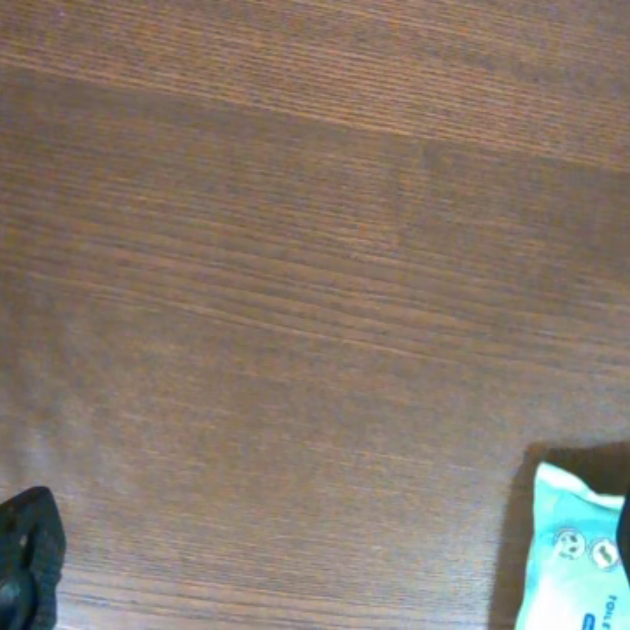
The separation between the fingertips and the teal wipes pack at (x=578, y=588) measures 22.1 centimetres.
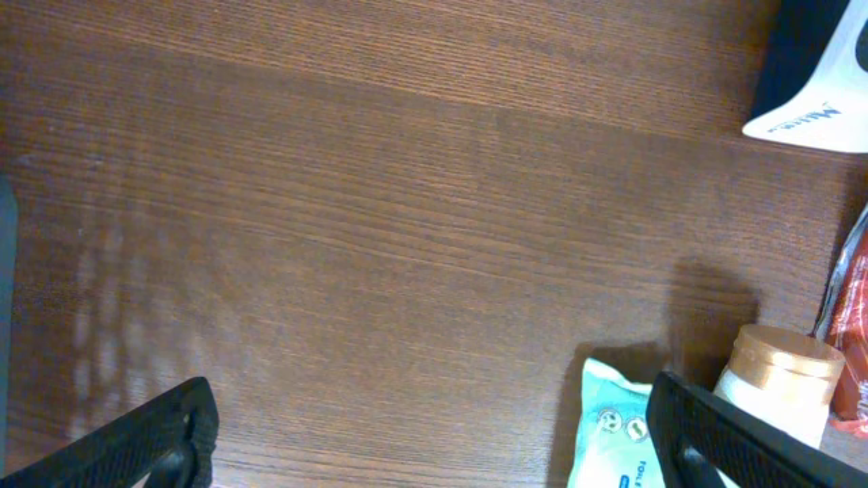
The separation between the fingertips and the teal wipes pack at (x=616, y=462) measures 22.2 centimetres.
